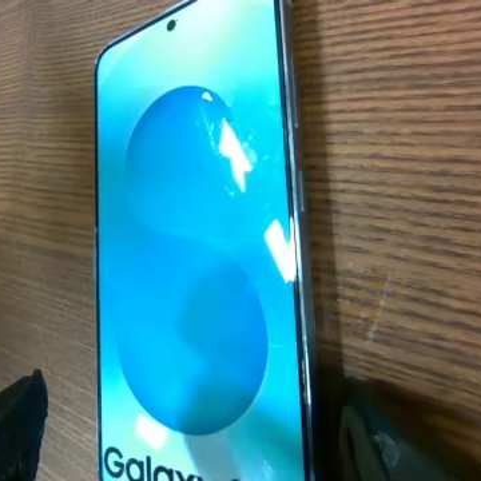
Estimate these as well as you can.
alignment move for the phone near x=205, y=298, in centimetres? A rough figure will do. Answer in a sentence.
Jog 0 cm to the right and 1 cm up.
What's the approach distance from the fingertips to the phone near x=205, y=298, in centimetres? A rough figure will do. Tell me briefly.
2 cm from the fingertips.
